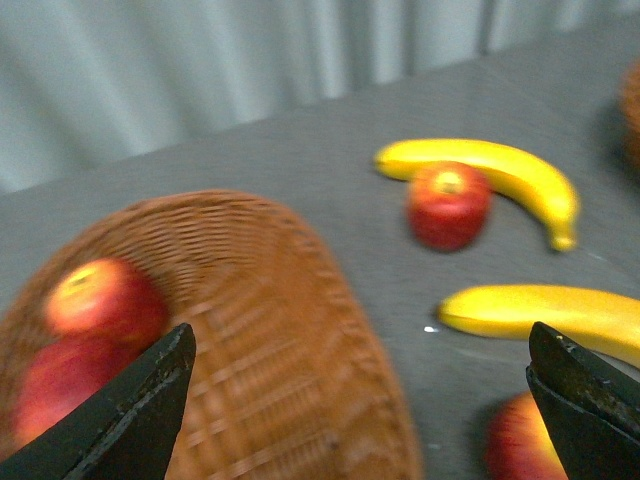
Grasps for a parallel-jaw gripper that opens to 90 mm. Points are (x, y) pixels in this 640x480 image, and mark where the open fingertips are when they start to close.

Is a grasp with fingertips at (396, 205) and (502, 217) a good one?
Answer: Yes

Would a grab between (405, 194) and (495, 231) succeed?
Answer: Yes

